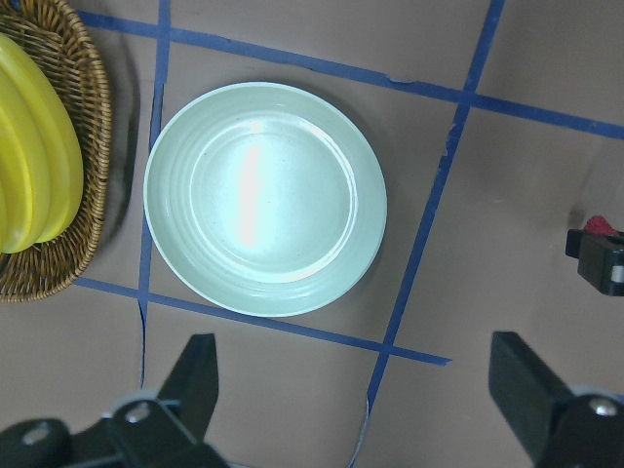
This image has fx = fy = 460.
Q: Quick one: is the plate at (x=265, y=189) under 18 inches wide? (yes/no)
A: yes
Q: The plate at (x=265, y=189) is how far from the camera?
A: around 15.1 inches
